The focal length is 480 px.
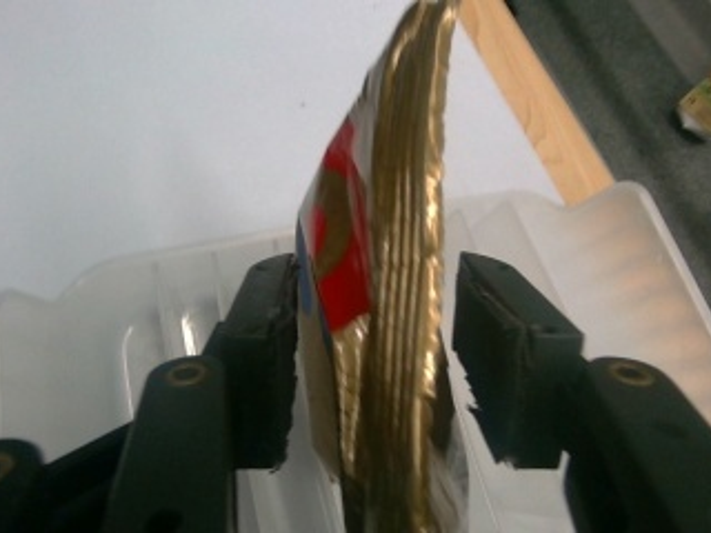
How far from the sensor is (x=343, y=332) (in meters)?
0.075

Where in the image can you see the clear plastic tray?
(623,276)

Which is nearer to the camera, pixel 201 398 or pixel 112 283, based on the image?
pixel 201 398

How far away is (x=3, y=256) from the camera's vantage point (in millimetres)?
230

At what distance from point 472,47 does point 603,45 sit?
1198mm

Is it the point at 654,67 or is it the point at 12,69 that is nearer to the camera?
the point at 12,69

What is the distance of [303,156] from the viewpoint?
0.917 ft

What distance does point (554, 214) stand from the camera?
0.226 m

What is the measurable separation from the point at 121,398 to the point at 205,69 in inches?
7.62

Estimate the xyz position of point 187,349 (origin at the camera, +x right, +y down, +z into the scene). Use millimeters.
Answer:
(-81, 40, 231)

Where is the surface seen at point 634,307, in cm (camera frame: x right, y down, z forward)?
(11.7, 1.7, 20.6)

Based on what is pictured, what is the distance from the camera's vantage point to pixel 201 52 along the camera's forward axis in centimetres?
29.1

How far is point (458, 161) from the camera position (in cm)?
29.8

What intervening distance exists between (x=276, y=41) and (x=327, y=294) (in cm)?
28.3

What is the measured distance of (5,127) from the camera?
25.2 centimetres

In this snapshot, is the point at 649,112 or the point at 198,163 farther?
the point at 649,112

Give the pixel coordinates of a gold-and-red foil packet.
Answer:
(389, 289)

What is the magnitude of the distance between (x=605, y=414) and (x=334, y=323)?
3.7cm

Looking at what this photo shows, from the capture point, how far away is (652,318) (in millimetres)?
200
